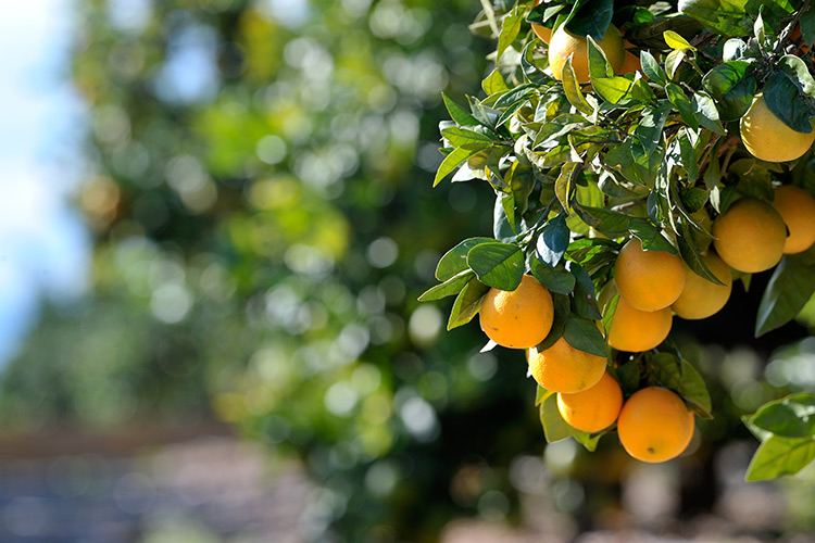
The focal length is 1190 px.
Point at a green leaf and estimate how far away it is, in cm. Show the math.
Location: (680, 381)
Opposite edges: (651, 355), (712, 415)
Apparent size = sqrt((712 - 651)**2 + (415 - 355)**2) = 86 px
Physical size ~ 9.5 cm
Distance from the camera = focal length * physical size / apparent size = 1190 * 9.5 / 86 = 131.5 cm
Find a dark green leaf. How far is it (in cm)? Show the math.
Location: (731, 88)
Opposite edges: (728, 62), (735, 120)
Apparent size = sqrt((735 - 728)**2 + (120 - 62)**2) = 58 px
Physical size ~ 5.5 cm
Distance from the camera = focal length * physical size / apparent size = 1190 * 5.5 / 58 = 112.8 cm
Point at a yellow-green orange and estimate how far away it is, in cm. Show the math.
Location: (750, 236)
Opposite edges: (734, 203), (767, 268)
Apparent size = sqrt((767 - 734)**2 + (268 - 203)**2) = 73 px
Physical size ~ 7.6 cm
Distance from the camera = focal length * physical size / apparent size = 1190 * 7.6 / 73 = 123.9 cm
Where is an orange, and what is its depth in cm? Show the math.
Location: (517, 314)
Opposite edges: (483, 329), (551, 301)
Apparent size = sqrt((551 - 483)**2 + (329 - 301)**2) = 74 px
Physical size ~ 7.2 cm
Distance from the camera = focal length * physical size / apparent size = 1190 * 7.2 / 74 = 115.8 cm
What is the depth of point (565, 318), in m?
1.175
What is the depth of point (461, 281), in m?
1.179
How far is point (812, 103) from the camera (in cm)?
109.5
